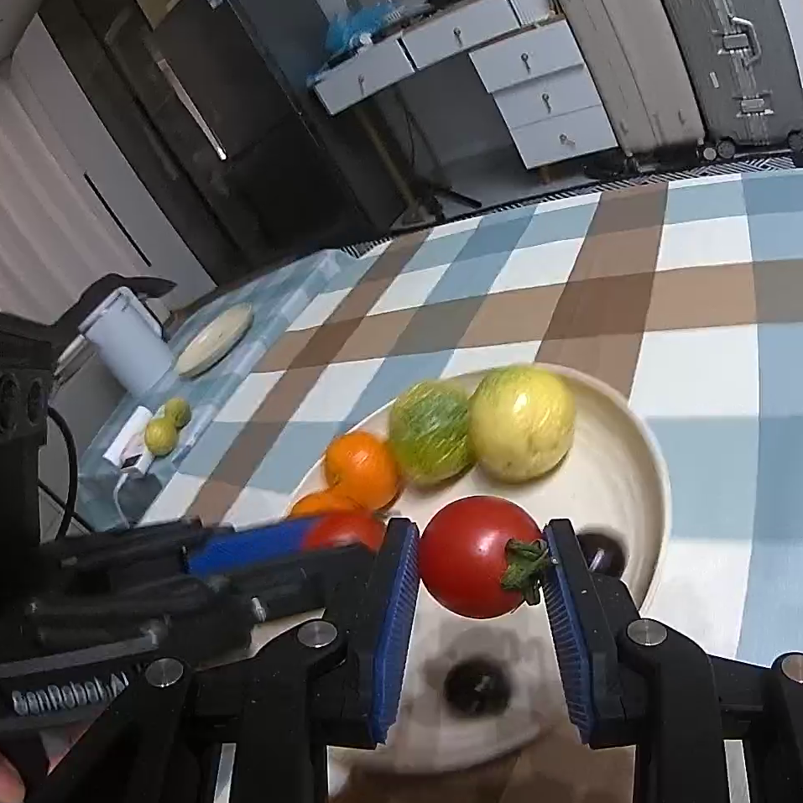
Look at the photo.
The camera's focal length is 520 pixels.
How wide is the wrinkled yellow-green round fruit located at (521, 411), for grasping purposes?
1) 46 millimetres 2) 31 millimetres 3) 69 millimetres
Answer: 1
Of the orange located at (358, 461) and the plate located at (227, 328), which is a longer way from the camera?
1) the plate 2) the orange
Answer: 1
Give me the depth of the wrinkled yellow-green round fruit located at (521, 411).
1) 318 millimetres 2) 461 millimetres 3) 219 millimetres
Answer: 3
